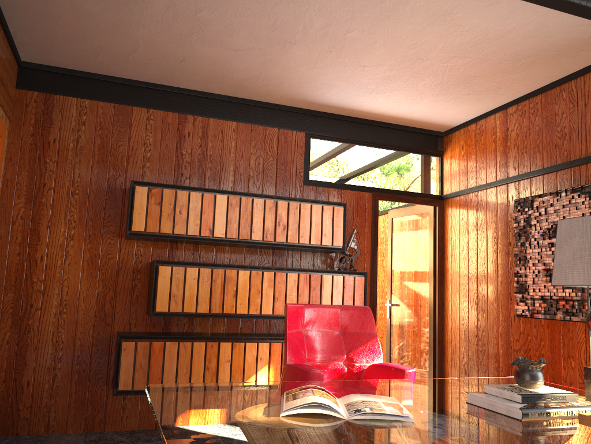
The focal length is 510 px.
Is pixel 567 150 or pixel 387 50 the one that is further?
pixel 567 150

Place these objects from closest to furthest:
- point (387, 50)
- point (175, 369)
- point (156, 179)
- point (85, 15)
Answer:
point (85, 15) → point (387, 50) → point (175, 369) → point (156, 179)

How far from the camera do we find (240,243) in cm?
377

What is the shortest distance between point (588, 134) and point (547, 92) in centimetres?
52

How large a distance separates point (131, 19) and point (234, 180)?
147 cm

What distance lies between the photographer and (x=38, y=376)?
349 centimetres

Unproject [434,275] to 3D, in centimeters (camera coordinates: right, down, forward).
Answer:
(129, 49, 474)

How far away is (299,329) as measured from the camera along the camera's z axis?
3006mm

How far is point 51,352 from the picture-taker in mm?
3533

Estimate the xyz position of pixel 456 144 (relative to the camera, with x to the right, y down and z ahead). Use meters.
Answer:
(1.47, -0.71, 4.66)

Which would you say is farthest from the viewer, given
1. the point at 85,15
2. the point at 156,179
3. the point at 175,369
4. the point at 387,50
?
the point at 156,179

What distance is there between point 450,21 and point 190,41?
1.59 metres

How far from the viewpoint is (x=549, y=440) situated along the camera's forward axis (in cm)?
146

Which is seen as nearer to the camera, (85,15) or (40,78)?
(85,15)

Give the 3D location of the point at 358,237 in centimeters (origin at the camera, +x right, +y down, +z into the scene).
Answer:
(55, 14, 444)

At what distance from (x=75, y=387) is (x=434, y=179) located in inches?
136

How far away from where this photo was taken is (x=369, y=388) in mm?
2155

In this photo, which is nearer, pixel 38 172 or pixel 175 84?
pixel 38 172

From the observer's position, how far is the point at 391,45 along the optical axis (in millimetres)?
3211

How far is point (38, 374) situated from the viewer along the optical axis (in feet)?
11.5

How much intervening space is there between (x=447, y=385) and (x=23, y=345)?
280cm

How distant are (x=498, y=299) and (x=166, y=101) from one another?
3.02m

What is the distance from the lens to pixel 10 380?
11.3 feet
